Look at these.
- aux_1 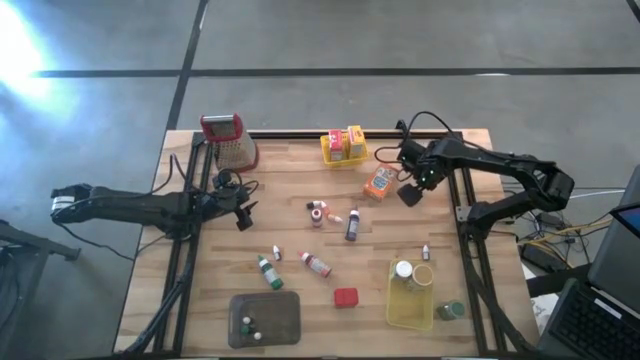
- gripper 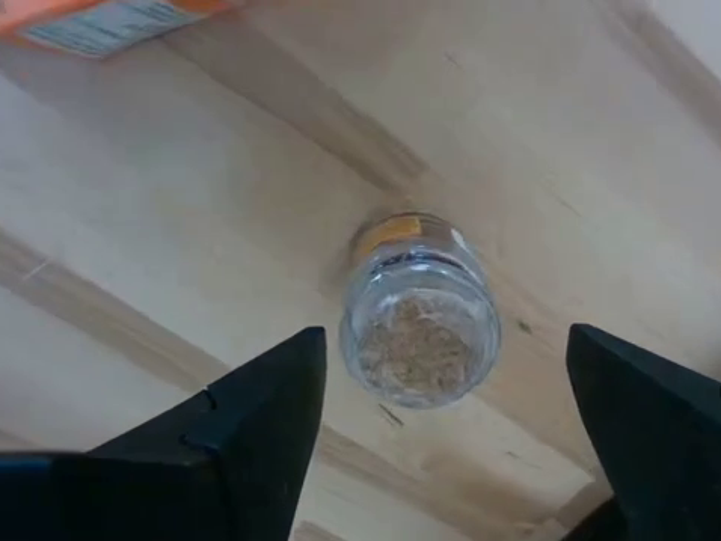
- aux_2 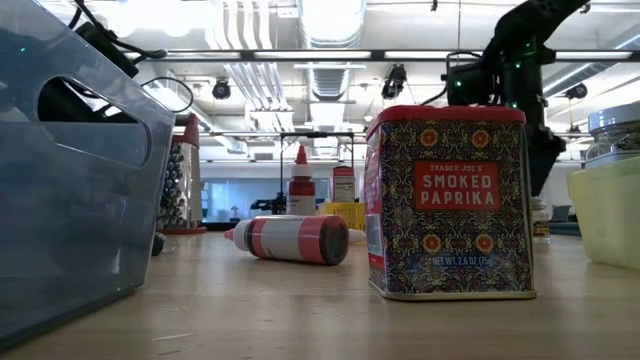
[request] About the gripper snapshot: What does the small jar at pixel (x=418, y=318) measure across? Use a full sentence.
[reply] The real width of the small jar at pixel (x=418, y=318) is roughly 36 millimetres.
